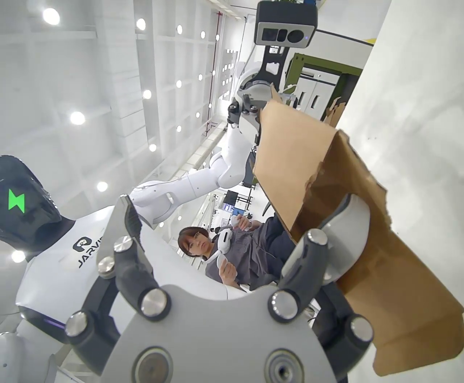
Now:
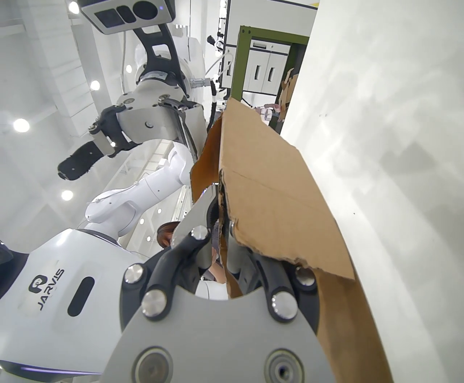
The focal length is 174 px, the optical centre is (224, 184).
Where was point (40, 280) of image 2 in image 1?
[84, 241]
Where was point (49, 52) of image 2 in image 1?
[114, 60]
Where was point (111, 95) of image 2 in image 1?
[159, 105]
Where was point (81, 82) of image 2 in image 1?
[136, 90]
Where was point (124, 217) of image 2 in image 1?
[162, 207]
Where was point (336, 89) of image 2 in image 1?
[389, 112]
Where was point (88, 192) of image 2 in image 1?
[121, 187]
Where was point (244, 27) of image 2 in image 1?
[298, 54]
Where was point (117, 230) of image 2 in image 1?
[153, 217]
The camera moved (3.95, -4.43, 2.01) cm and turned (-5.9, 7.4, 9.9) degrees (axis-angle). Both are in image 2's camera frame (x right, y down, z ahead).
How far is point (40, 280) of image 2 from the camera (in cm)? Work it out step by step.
Match in image 1: (84, 241)
Lens distortion: too large to triangulate
Depth by eye: about 29.1 cm
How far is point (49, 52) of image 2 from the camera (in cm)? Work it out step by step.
Match in image 1: (114, 60)
Lens distortion: too large to triangulate
Depth by eye: about 312.7 cm
